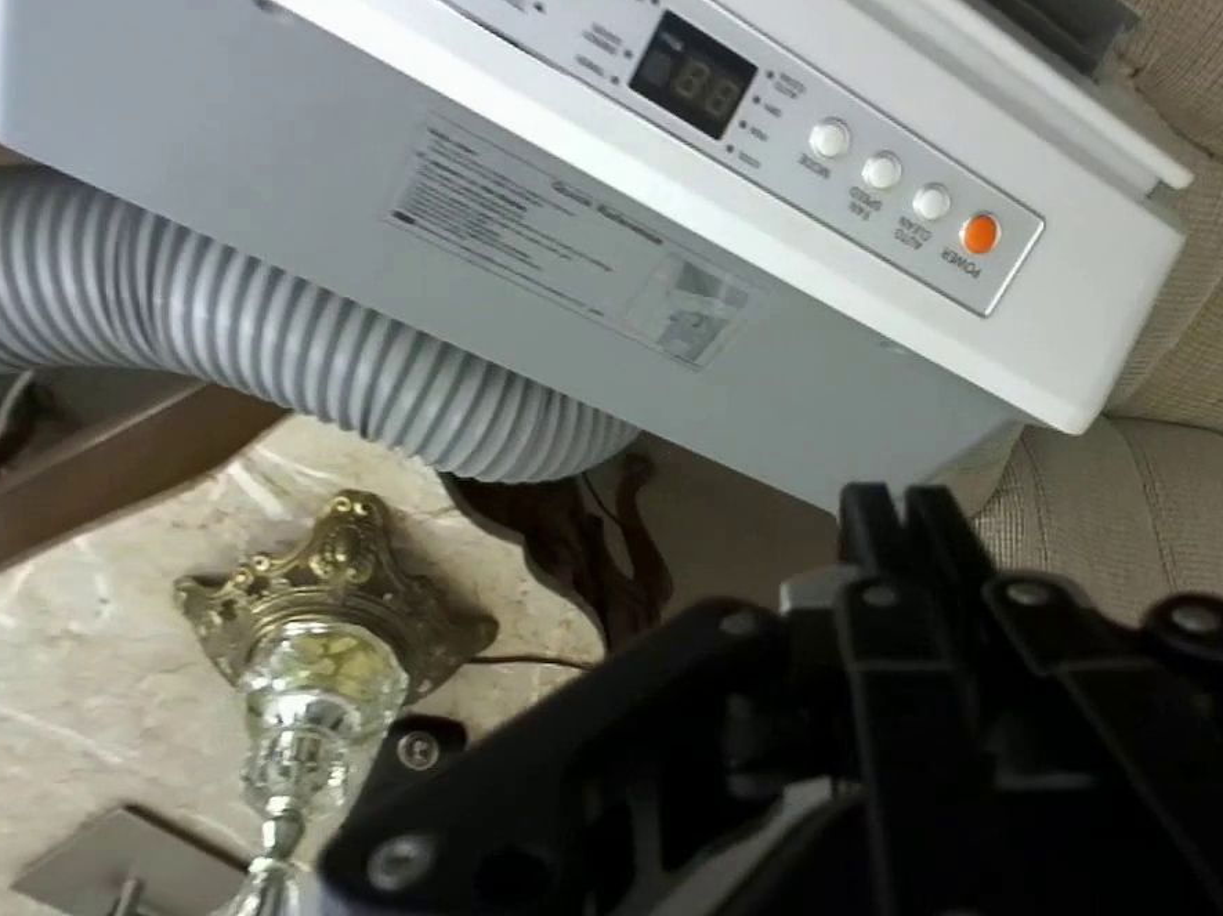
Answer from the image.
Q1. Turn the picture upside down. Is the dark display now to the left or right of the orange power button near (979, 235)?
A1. right

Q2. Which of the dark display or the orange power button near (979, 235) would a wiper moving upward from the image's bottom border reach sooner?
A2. the orange power button

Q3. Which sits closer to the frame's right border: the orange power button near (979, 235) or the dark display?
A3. the orange power button

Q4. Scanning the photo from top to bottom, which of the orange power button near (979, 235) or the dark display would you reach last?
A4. the orange power button

